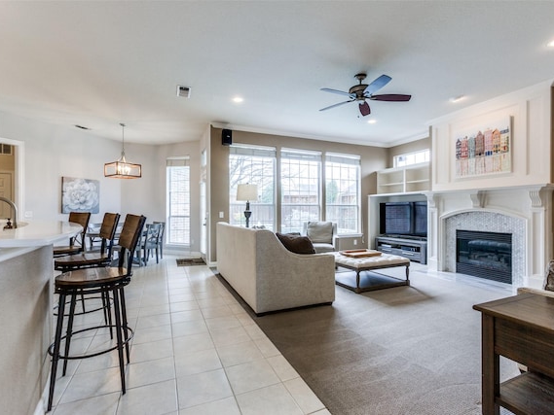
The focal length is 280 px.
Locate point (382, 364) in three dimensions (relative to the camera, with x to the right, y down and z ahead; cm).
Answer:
(81, 121, 211)

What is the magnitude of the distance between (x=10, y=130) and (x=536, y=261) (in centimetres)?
871

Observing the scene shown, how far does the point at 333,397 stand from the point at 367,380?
1.03 feet

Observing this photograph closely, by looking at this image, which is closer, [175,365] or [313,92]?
[175,365]

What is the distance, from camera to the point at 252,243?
315 centimetres

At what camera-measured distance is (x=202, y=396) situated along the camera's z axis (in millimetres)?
1791

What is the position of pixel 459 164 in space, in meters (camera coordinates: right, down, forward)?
(3.26, -0.77, 4.89)

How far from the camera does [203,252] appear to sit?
6.69 m

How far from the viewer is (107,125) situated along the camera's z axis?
577 centimetres

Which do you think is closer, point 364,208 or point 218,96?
point 218,96

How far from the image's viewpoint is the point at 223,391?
184 cm

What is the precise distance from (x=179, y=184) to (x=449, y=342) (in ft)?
21.7

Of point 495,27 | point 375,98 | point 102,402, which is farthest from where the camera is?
point 375,98

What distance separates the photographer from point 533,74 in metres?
3.50

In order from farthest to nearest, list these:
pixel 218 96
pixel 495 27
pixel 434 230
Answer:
pixel 434 230 → pixel 218 96 → pixel 495 27

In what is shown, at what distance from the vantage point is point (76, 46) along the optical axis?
9.57 ft

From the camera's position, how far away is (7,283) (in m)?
1.21

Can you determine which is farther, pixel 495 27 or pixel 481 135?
pixel 481 135

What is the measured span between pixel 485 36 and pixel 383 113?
2.25 meters

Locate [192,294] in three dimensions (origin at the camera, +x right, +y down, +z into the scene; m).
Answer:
(-1.17, 1.21, 3.88)

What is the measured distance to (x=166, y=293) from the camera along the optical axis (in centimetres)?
397

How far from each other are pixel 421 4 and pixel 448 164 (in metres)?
3.55

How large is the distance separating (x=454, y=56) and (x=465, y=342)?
3.00 meters
